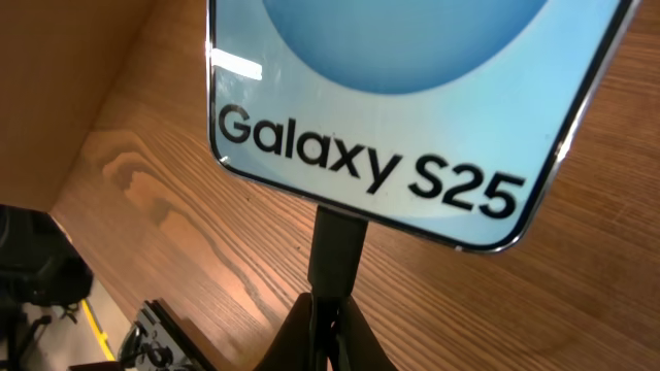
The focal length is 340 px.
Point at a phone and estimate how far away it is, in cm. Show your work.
Position in the image: (397, 108)
Edges: (208, 126), (576, 126)
Span in pixels = 576 - 208 = 368 px
True span ~ 7.4 cm
Distance = focal length * true span / span in pixels = 340 * 7.4 / 368 = 6.8 cm
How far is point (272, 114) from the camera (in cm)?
7.3
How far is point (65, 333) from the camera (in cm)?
185.0
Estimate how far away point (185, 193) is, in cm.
50.3
